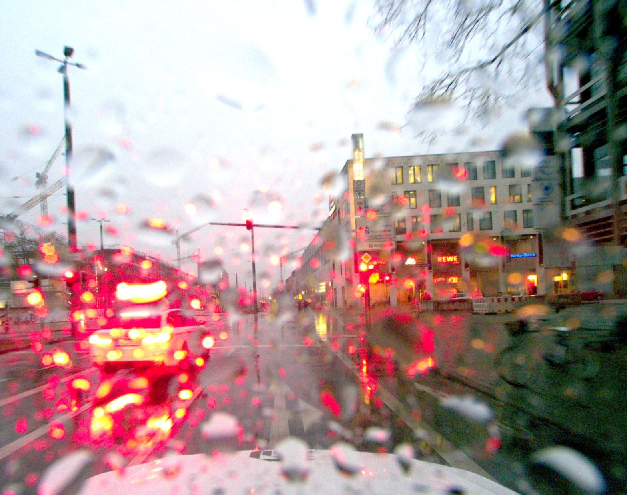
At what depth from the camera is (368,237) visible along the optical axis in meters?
20.9

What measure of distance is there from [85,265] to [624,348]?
70.2 ft

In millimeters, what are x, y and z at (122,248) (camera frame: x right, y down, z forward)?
(-10402, 23, 20251)

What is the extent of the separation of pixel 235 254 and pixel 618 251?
5490 centimetres

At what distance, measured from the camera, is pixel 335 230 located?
2100cm

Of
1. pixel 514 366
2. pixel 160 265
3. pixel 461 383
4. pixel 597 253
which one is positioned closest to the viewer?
pixel 514 366

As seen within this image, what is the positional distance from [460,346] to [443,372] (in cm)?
297

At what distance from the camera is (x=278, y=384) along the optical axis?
7.04 metres

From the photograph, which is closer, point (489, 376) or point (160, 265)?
point (489, 376)

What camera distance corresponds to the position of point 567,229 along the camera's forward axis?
17.9 metres

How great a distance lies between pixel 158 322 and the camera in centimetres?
759

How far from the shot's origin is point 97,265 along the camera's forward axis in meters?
19.5

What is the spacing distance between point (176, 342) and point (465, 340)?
871 cm

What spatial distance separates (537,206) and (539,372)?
42.3 feet

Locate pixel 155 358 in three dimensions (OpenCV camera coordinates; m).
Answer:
(-3.21, 2.19, 7.30)

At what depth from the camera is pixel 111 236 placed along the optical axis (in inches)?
788

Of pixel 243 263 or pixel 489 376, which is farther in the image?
pixel 243 263

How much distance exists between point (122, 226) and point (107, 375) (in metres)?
15.0

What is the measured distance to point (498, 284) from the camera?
25.9 metres

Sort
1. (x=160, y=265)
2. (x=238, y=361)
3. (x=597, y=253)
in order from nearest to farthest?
(x=160, y=265) → (x=238, y=361) → (x=597, y=253)

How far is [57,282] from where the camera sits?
18.6 m

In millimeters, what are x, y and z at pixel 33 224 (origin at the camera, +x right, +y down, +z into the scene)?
(-13919, -1164, 18258)

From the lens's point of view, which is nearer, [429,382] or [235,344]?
[429,382]
